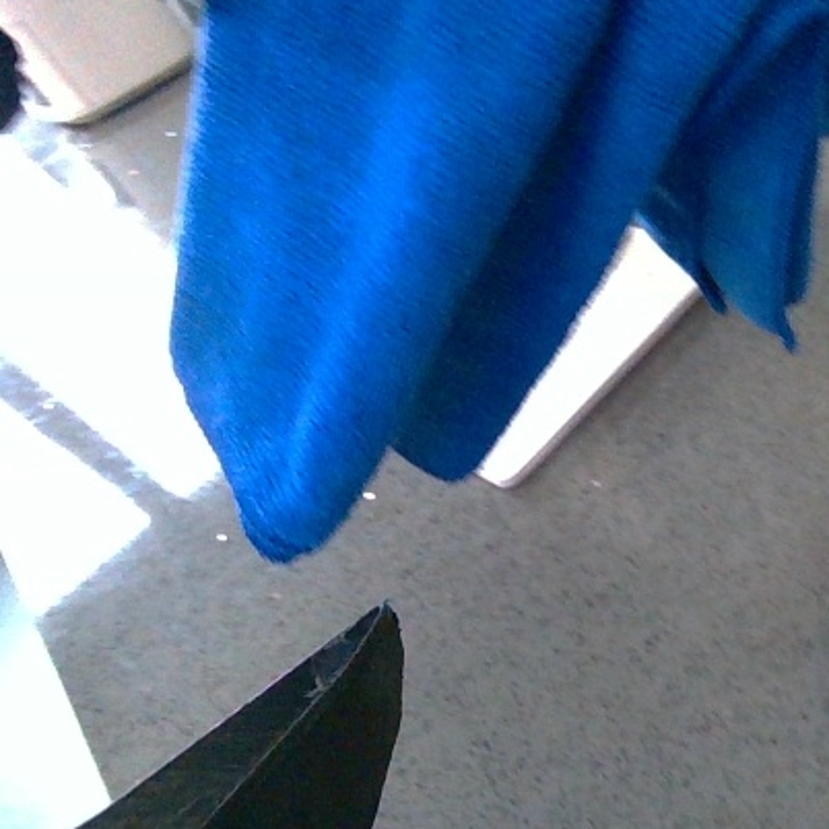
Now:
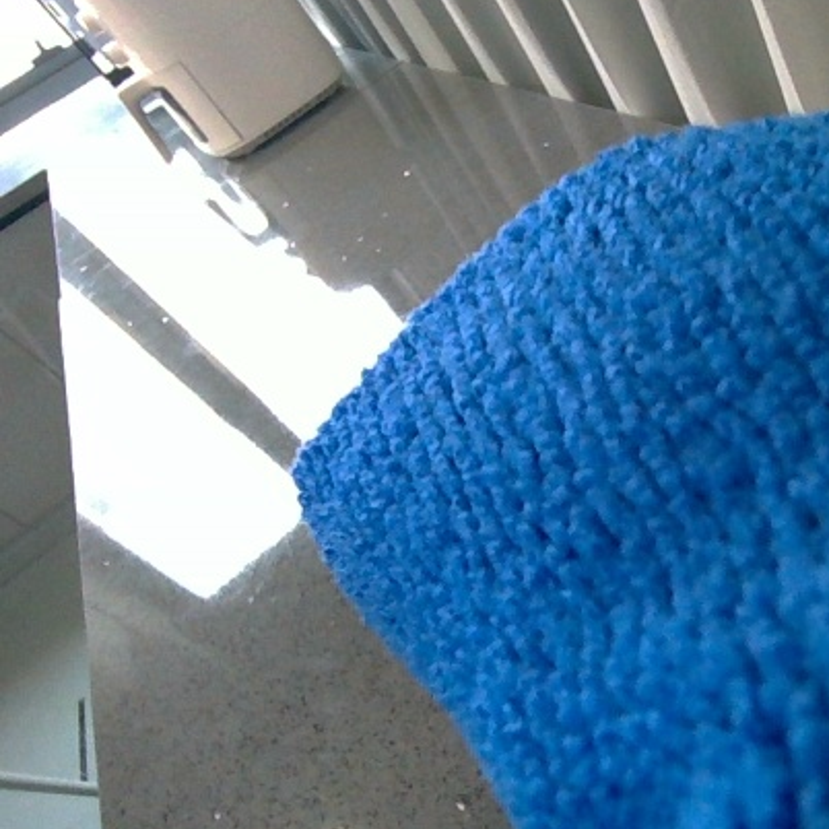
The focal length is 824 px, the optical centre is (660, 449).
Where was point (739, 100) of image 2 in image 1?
hidden
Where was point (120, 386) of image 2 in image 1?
out of view
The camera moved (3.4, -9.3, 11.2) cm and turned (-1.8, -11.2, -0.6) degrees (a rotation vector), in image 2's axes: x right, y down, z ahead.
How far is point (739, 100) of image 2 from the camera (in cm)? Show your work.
In image 1: hidden, so can't triangulate
Depth by eye ≈ 66.3 cm
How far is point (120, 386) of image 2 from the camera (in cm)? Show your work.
In image 1: out of view, so can't triangulate
Depth by eye ≈ 93.3 cm
